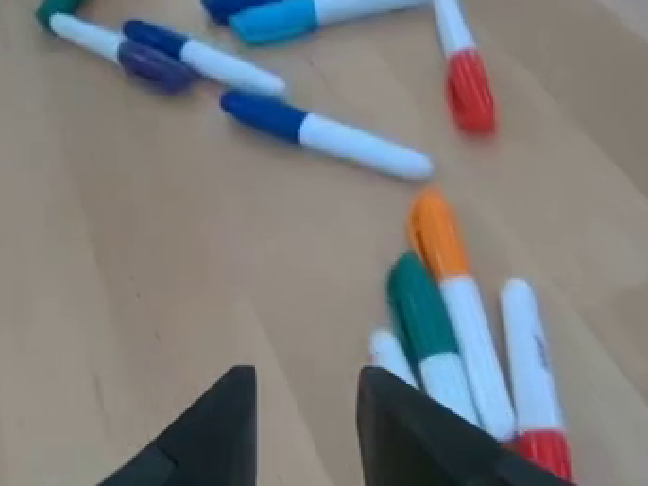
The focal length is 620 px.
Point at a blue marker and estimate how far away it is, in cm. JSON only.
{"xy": [261, 112], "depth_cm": 24.3}
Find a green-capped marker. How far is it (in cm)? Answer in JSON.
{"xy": [416, 303], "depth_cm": 19.4}
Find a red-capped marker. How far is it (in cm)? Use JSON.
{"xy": [471, 101], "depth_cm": 23.3}
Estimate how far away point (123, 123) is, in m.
0.266
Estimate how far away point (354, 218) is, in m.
0.225
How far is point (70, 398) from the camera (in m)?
0.206
